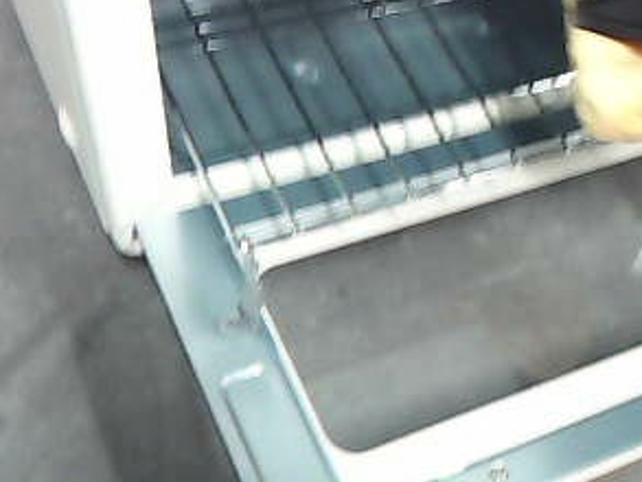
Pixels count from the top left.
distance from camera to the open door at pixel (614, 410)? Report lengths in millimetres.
357 mm.
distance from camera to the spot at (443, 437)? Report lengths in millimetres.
349 mm.
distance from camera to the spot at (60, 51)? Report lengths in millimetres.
354 mm.
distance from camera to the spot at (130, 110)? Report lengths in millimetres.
345 mm.
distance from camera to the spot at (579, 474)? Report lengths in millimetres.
340 mm.
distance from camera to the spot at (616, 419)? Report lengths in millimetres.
354 mm.
